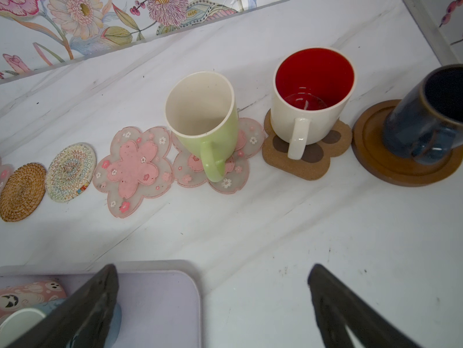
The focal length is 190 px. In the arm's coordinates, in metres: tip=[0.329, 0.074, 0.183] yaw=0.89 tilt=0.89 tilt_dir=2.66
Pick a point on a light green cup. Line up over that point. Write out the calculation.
Light green cup: at (200, 108)
Going straight down, the gripper lands at: (240, 260)
Gap right in the image ≈ -0.038 m
Gap up in the image ≈ 0.182 m
Image right, in the arm's axes = (cos(yaw), sin(yaw)) = (cos(0.89), sin(0.89)) = (0.629, 0.777)
Image up, in the arm's axes = (-sin(yaw), cos(yaw)) = (-0.777, 0.629)
Move = gap right × image right + gap up × image up = -0.038 × (0.629, 0.777) + 0.182 × (-0.777, 0.629) = (-0.165, 0.085) m
Target = tip + move = (0.329, 0.074) + (-0.165, 0.085) = (0.164, 0.159) m
Length of the move = √((-0.165)² + 0.085²) = 0.186 m
Lined up already (within 0.02 m)? 0.186 ≥ 0.02, so no
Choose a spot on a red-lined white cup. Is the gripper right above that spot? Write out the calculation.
Red-lined white cup: at (314, 81)
Going straight down, the gripper lands at: (240, 260)
Gap right in the image ≈ 0.115 m
Gap up in the image ≈ 0.201 m
Image right, in the arm's axes = (cos(yaw), sin(yaw)) = (cos(0.89), sin(0.89)) = (0.629, 0.777)
Image up, in the arm's axes = (-sin(yaw), cos(yaw)) = (-0.777, 0.629)
Move = gap right × image right + gap up × image up = 0.115 × (0.629, 0.777) + 0.201 × (-0.777, 0.629) = (-0.084, 0.216) m
Target = tip + move = (0.329, 0.074) + (-0.084, 0.216) = (0.245, 0.290) m
Length of the move = √((-0.084)² + 0.216²) = 0.232 m
Lined up (within 0.02 m)? 0.232 ≥ 0.02, so no
